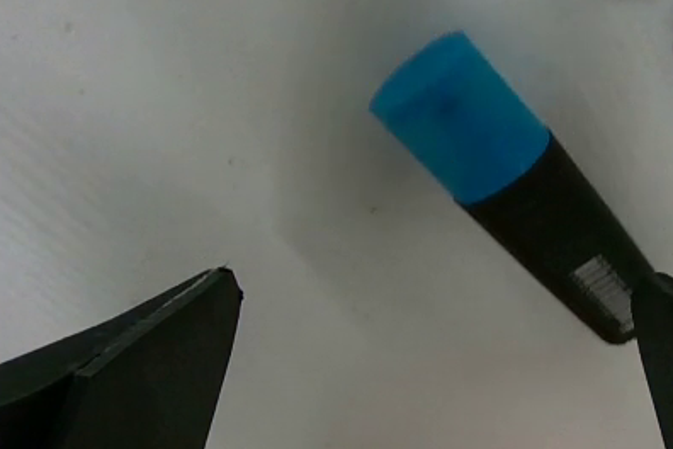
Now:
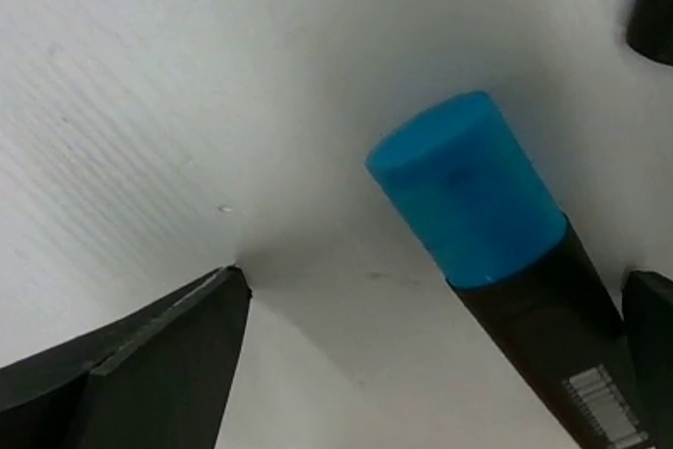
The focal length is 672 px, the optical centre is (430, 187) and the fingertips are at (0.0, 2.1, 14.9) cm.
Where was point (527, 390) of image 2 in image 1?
[536, 287]
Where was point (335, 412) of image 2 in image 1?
[343, 347]
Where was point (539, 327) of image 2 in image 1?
[543, 225]
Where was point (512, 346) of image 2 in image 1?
[519, 246]
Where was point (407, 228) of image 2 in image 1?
[411, 158]
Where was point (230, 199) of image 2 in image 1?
[239, 153]
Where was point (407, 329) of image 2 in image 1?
[407, 256]
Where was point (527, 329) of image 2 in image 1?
[532, 228]
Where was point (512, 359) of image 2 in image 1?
[520, 259]
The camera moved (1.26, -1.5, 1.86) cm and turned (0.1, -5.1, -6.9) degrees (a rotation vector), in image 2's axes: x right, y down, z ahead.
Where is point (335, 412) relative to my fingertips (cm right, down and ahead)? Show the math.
Same point in image 1: (343, 347)
Lens distortion: small
With the camera's turn undone = (343, 347) rotated by (-0.1, 5.1, 6.9) degrees = (385, 339)
Parallax in y = 339 - 412 = -73 px
Pixels from centre = 339 - 187 = 152 px
Depth = (focal length * move down - pixels from centre * move ahead) / parallax = (672 * (-1.5) - 152 * 1.86) / (-73) = (-1008 - 282.72) / (-73) = -1290.72 / (-73) = 17.7 cm
Right of the camera = (x - centre x) * depth / focal length = (335 - 430) * 17.7 / 672 = -2.5 cm
Down from the camera = (y - centre y) * depth / focal length = (412 - 187) * 17.7 / 672 = 5.9 cm
From the fingertips = (right, down, depth) - fingertips = (-2.5, 5.9, 17.7) - (0.0, 2.1, 14.9) = (-2.5, 3.8, 2.8) cm
Would closing now pinch that exact spot? no
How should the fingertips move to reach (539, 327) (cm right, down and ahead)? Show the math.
Same point in image 1: (543, 225)
Lens distortion: small
With the camera's turn undone = (543, 225) rotated by (-0.1, 5.1, 6.9) degrees = (600, 244)
Parallax in y = 244 - 327 = -83 px
Pixels from centre = 244 - 187 = 57 px
Depth = (focal length * move down - pixels from centre * move ahead) / parallax = (672 * (-1.5) - 57 * 1.86) / (-83) = (-1008 - 106.02) / (-83) = -1114.02 / (-83) = 13.4 cm
Right of the camera = (x - centre x) * depth / focal length = (539 - 430) * 13.4 / 672 = 2.2 cm
Down from the camera = (y - centre y) * depth / focal length = (327 - 187) * 13.4 / 672 = 2.8 cm
From the fingertips = (right, down, depth) - fingertips = (2.2, 2.8, 13.4) - (0.0, 2.1, 14.9) = (2.2, 0.7, -1.5) cm
Would closing now pinch that exact spot? maybe
